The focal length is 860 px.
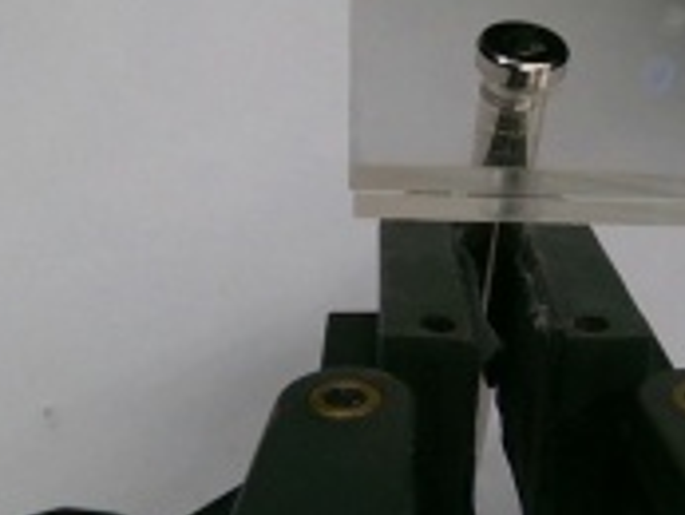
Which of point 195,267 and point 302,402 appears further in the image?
point 195,267

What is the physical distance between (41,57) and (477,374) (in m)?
0.126

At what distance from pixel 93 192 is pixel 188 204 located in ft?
0.054

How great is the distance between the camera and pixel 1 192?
15.2 centimetres

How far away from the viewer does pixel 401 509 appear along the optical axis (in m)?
0.061

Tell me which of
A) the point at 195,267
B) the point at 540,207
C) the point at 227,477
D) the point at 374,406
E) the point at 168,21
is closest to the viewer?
the point at 374,406

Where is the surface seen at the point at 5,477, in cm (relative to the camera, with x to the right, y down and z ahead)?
(-4.6, 3.0, 12.2)

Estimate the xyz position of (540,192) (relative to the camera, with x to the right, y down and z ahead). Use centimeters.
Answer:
(2.2, -0.7, 9.4)

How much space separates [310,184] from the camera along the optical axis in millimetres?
155

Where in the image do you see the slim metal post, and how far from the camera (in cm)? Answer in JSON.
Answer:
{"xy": [504, 124], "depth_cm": 9.3}

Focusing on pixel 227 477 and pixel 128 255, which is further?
pixel 128 255

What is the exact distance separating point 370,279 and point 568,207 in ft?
0.179

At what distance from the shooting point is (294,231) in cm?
14.9

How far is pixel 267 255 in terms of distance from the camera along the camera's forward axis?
0.478ft

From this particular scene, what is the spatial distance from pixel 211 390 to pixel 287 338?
1.4cm

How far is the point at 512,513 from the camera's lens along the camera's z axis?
110 mm

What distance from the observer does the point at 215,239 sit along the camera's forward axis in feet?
0.484

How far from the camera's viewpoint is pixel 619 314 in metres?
0.081
